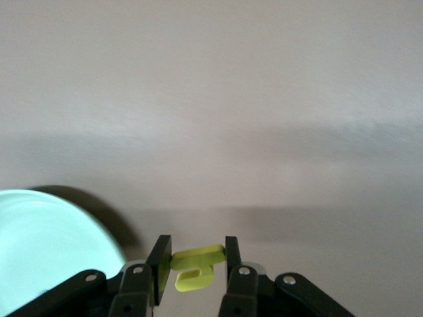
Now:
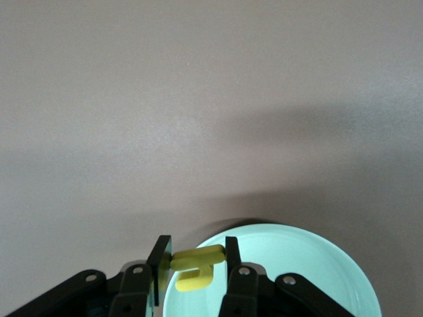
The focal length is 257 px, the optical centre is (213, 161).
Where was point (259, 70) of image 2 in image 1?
[49, 39]
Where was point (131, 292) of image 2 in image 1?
on the gripper
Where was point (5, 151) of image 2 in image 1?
out of view
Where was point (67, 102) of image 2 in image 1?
out of view
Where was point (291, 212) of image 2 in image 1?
[76, 186]
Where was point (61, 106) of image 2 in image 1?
out of view
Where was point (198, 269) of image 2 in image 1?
moved
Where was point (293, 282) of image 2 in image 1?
on the gripper
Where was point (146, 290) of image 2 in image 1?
on the gripper
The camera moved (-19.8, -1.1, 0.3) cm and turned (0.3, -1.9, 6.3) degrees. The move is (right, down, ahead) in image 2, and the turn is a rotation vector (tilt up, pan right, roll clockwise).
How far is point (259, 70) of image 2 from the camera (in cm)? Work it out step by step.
Match in image 1: (49, 39)
Lens distortion: small
With the camera's turn undone = (49, 39) rotated by (-0.3, 1.9, -6.3) degrees = (49, 61)
Parallax in x = 49 − 259 = -210 px
Pixels from centre = 49 − 213 = -164 px
Depth = (focal length × move right − pixels from centre × move ahead) / parallax = (257 × (-19.8) − (-164) × 0.3) / (-210) = (-5088.6 − (-49.2)) / (-210) = -5039.4 / (-210) = 24.0 cm
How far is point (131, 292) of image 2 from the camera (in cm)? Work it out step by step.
Match in image 1: it moves with the camera, so can't triangulate
Estimated depth ≈ 9.6 cm
